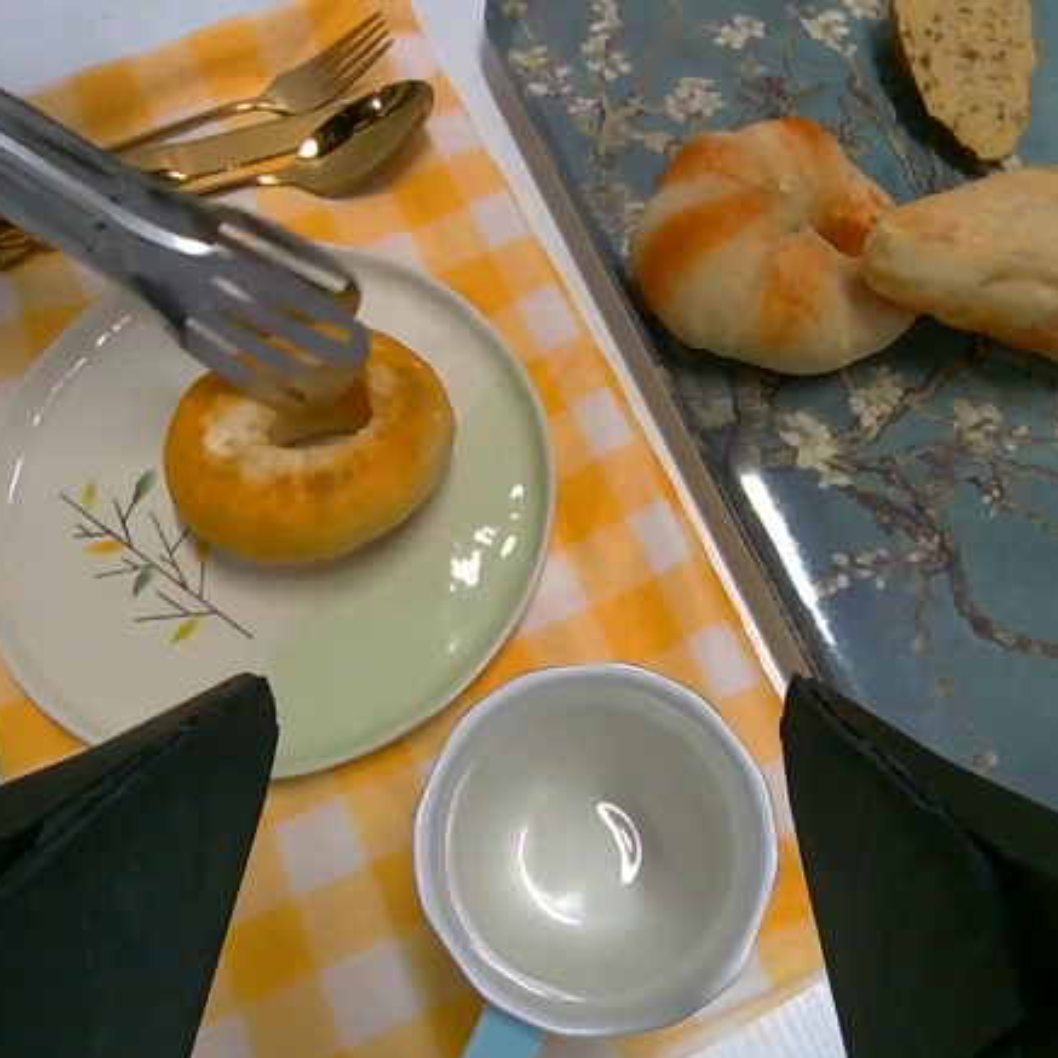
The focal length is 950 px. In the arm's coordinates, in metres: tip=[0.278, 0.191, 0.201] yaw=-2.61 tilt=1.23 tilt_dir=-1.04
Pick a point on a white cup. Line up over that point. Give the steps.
White cup: at (596, 824)
Spot straight below the gripper: (536, 818)
Error right in the picture ≈ 0.019 m
Error up in the picture ≈ -0.001 m
Picture right, in the arm's axes = (cos(yaw), sin(yaw)) = (cos(-2.61), sin(-2.61)) = (-0.862, -0.507)
Picture up, in the arm's axes = (-sin(yaw), cos(yaw)) = (0.507, -0.862)
Move = error right * picture right + error up * picture up = 0.019 * (-0.862, -0.507) + (-0.001) * (0.507, -0.862) = (-0.017, -0.009) m
Target = tip + move = (0.278, 0.191) + (-0.017, -0.009) = (0.261, 0.182) m
Length of the move = sqrt((-0.017)^2 + (-0.009)^2) = 0.019 m
Lined up before moving (within 0.02 m)? 0.019 < 0.02, so yes
